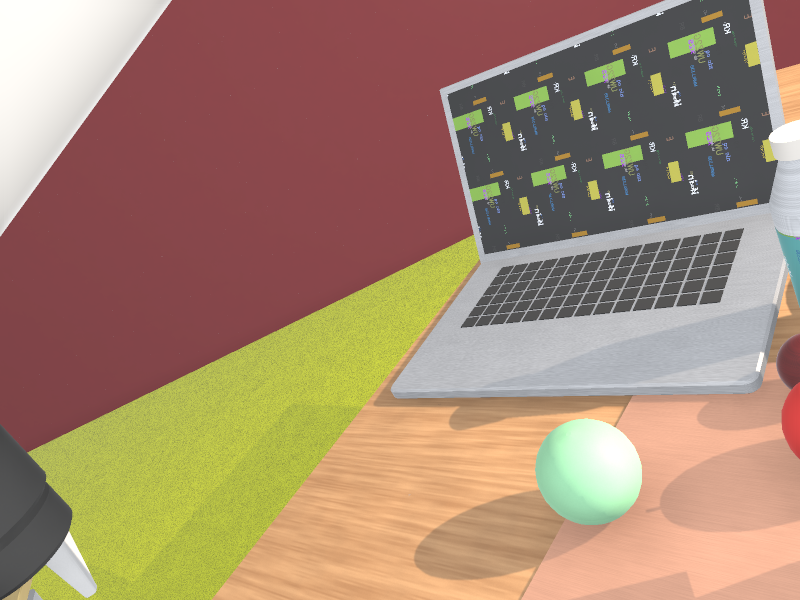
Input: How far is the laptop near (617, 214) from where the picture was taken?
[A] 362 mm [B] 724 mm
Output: B
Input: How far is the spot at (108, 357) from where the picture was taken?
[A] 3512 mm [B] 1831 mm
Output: A
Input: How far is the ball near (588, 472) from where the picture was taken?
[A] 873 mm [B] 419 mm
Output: B
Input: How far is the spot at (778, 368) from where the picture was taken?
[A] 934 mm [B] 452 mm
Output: B
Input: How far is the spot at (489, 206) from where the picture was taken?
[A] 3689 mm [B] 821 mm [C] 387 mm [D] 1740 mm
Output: B
